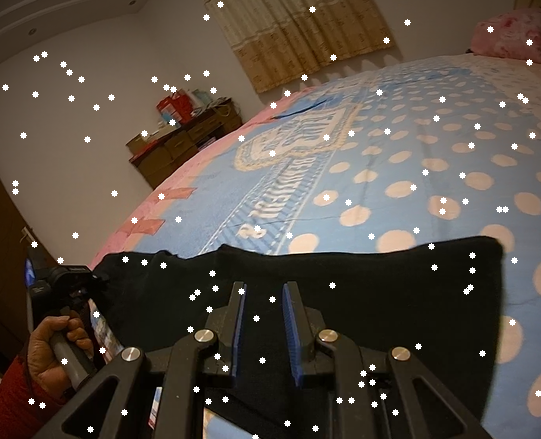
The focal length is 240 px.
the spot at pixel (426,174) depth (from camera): 21.2 cm
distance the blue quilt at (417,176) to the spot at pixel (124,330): 40.7 cm
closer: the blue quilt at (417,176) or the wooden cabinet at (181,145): the blue quilt
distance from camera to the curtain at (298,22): 166.4 cm
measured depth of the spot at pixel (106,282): 35.6 cm
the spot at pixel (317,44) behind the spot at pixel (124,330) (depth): 148.1 cm
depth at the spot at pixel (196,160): 73.9 cm
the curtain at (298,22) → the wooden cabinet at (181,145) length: 160.9 cm
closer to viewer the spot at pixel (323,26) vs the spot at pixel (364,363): the spot at pixel (364,363)
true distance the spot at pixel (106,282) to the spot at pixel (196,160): 49.2 cm
